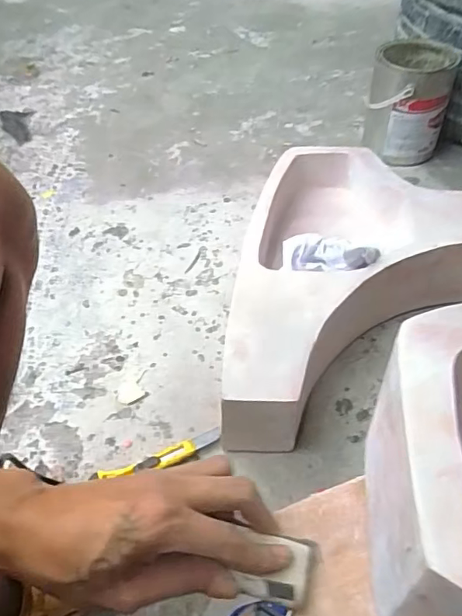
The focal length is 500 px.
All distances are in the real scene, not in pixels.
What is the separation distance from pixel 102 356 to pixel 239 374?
286 mm

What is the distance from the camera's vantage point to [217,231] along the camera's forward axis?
3.299 feet

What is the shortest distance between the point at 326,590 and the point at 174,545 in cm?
11.6

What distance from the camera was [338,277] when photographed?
2.332 feet

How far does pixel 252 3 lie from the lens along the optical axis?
6.594 ft

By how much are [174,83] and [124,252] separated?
2.591ft

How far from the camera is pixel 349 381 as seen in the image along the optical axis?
0.75 meters

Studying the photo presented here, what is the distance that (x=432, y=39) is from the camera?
3.636 feet

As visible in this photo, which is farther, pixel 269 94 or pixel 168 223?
pixel 269 94

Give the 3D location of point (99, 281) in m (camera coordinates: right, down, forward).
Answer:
(-0.239, -0.048, 0.914)

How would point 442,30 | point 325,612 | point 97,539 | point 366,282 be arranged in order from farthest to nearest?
point 442,30 → point 366,282 → point 325,612 → point 97,539

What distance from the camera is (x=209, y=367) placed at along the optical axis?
0.78 m

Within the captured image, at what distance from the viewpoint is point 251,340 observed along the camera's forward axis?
2.095 feet

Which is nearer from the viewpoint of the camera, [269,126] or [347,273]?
[347,273]

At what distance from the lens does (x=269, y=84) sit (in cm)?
141.7

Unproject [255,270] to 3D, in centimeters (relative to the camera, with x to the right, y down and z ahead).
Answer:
(3.6, -5.4, 72.8)

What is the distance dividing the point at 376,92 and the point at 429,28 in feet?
0.69

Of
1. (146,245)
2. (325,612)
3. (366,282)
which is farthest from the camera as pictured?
(146,245)

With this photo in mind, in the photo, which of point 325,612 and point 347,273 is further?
point 347,273

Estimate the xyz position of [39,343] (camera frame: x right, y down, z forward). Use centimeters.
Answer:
(-31.2, 5.8, 82.0)

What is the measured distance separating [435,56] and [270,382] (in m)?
0.89

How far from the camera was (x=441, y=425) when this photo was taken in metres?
0.26

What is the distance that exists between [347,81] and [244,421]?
3.801 feet
